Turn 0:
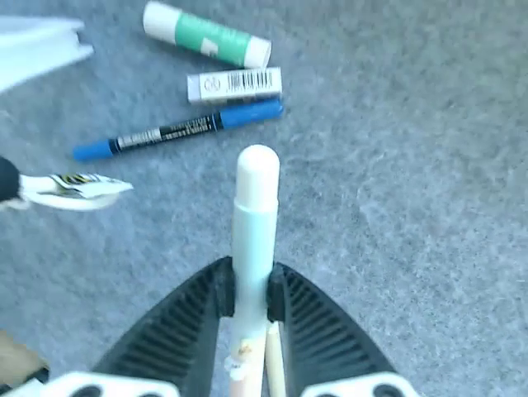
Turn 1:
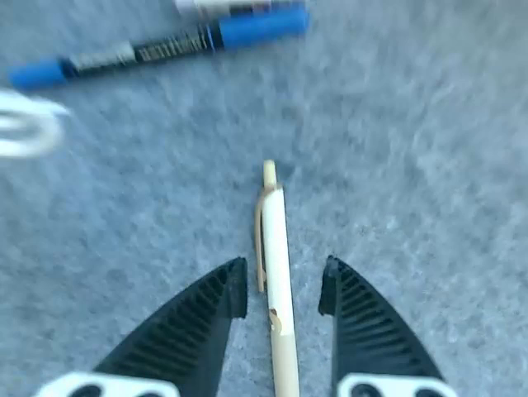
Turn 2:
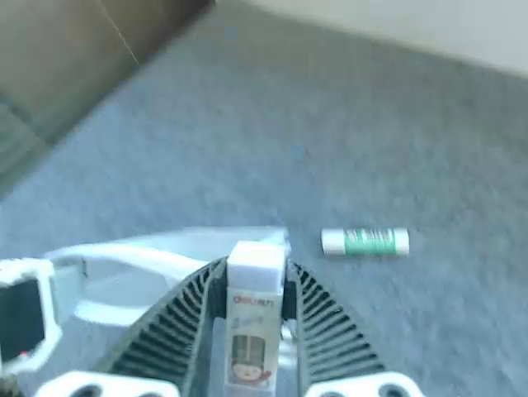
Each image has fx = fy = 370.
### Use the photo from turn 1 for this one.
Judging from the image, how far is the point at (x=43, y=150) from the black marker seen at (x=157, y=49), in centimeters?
About 7.1 centimeters.

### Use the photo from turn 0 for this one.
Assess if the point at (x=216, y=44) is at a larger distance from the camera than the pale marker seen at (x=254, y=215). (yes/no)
Yes.

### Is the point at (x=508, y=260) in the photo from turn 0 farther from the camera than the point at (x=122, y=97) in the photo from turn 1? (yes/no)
Yes.

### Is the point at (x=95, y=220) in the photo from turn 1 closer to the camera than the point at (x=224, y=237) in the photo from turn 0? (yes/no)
Yes.

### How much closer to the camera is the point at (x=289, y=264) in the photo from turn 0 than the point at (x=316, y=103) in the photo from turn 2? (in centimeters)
24.3 centimeters.

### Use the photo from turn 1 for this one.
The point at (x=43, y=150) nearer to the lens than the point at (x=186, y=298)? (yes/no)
No.

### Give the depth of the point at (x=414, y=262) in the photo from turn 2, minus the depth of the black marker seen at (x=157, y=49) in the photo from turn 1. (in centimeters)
17.6 centimeters.

